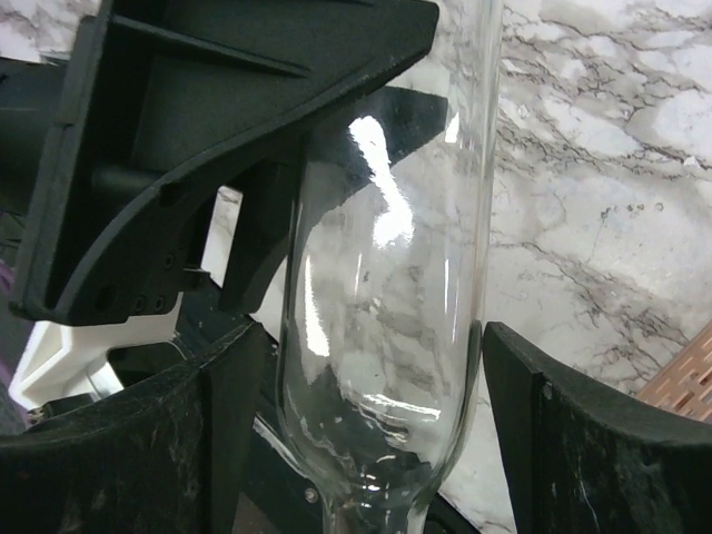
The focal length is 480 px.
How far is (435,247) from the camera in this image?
0.458 ft

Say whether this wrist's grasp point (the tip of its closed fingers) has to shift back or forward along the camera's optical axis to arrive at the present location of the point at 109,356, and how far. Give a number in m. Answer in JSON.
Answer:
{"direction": "forward", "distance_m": 0.021}

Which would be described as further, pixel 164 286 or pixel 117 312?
pixel 164 286

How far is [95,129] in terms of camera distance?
124mm

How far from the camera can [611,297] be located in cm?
33.7

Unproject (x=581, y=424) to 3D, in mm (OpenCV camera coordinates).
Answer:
(34, 24, 71)

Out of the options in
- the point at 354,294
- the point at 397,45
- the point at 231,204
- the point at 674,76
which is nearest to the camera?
the point at 397,45

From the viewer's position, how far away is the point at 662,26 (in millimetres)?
329

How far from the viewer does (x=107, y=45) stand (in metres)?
0.121

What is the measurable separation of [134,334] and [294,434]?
0.241 feet

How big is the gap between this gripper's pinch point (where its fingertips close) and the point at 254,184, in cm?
8.7

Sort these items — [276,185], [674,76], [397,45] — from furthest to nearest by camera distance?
[674,76] > [276,185] > [397,45]

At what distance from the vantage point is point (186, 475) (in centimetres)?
9.2

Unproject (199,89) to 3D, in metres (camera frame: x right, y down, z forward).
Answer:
(-0.041, -0.047, 0.131)

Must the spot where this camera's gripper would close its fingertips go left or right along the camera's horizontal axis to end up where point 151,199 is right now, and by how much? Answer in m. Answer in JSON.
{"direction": "left", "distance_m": 0.056}

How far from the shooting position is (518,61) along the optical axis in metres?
0.364

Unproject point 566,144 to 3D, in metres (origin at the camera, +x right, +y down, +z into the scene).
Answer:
(0.158, -0.092, 0.350)

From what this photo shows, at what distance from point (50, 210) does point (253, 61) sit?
0.202ft

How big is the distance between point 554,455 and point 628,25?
14.57 inches

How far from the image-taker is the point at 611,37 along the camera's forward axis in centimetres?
34.1

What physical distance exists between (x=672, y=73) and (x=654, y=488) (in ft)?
1.222

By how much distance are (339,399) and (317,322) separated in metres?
0.023

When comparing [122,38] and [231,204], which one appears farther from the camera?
[231,204]

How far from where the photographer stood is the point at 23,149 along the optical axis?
0.159 meters

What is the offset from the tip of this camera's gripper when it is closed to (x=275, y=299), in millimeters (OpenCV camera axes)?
(-76, 9, 281)

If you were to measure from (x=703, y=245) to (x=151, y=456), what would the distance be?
0.365 m

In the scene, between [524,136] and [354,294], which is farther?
[524,136]
